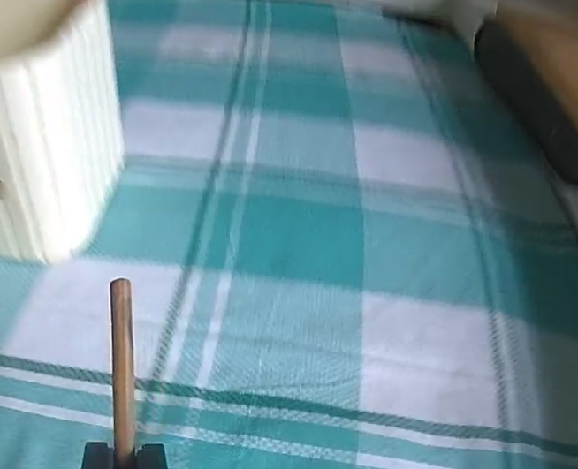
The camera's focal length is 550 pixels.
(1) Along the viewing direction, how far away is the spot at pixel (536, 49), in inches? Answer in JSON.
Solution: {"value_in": 17.4}
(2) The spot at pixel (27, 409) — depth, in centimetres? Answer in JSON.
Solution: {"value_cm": 21.7}
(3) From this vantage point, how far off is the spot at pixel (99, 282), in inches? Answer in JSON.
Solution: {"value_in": 11.0}
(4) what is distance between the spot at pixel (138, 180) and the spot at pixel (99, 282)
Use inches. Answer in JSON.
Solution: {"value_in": 3.6}
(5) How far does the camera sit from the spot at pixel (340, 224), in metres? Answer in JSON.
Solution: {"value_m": 0.337}
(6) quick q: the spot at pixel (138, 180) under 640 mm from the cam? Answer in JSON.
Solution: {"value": true}
